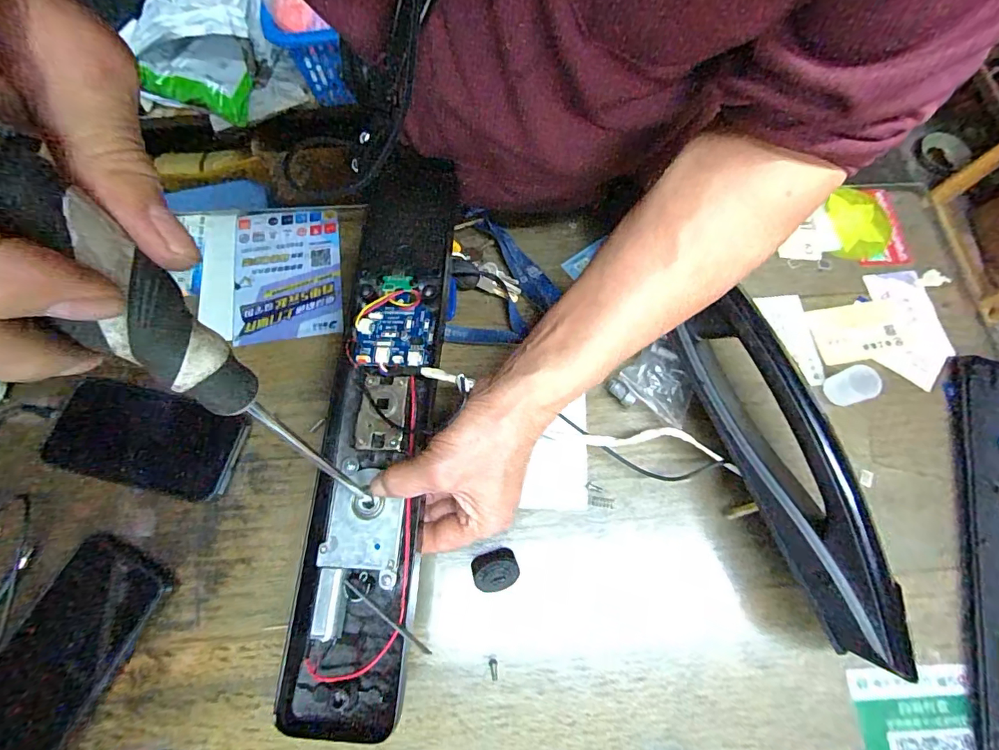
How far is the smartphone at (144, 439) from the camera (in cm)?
37.1
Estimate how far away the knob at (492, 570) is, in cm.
34.4
